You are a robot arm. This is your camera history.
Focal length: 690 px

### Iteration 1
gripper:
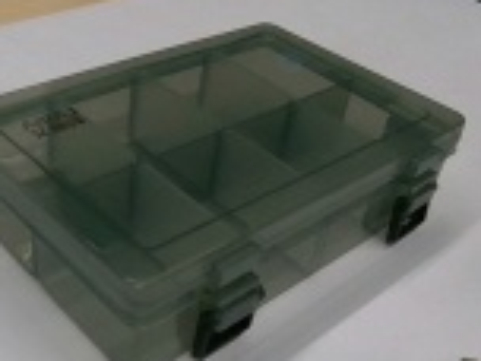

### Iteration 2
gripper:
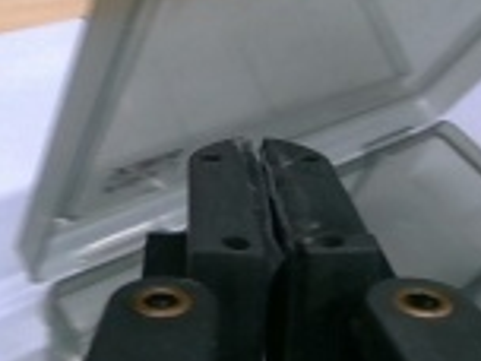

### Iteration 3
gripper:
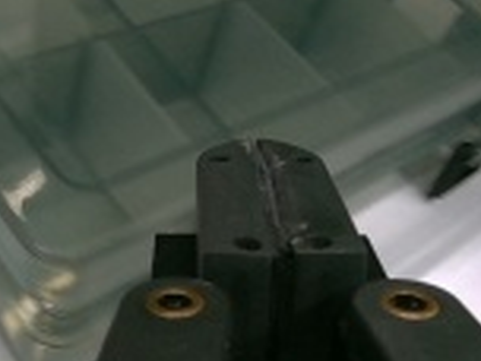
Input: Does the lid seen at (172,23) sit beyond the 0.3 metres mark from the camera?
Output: no
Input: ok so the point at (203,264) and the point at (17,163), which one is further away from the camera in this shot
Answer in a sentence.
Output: For the point at (203,264) versus the point at (17,163), the deeper object is the point at (17,163).
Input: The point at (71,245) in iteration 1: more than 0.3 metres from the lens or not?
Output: no
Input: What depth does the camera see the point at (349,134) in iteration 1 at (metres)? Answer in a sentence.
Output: Relative to the camera, the point at (349,134) in iteration 1 sits at a depth of 0.318 metres.
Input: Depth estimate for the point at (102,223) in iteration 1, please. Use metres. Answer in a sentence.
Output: The estimated depth of the point at (102,223) in iteration 1 from the camera is 0.237 metres.
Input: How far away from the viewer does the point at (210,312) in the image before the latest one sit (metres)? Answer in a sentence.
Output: The distance from the camera to the point at (210,312) in the image before the latest one is 0.074 metres.
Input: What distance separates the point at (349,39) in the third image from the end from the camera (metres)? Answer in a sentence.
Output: Along the camera's viewing axis, the point at (349,39) in the third image from the end is 0.519 metres out.
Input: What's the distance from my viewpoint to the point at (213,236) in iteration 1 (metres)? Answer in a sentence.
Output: The camera is separated from the point at (213,236) in iteration 1 by 0.237 metres.
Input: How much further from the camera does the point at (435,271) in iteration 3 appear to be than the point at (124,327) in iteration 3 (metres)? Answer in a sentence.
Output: Subtracting the depth of the point at (124,327) in iteration 3 from that of the point at (435,271) in iteration 3 gives 0.147 metres.
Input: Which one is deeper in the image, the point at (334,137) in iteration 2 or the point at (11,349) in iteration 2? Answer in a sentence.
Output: Comparing how far the point at (11,349) in iteration 2 and the point at (334,137) in iteration 2 are from the camera, the farther is the point at (334,137) in iteration 2.
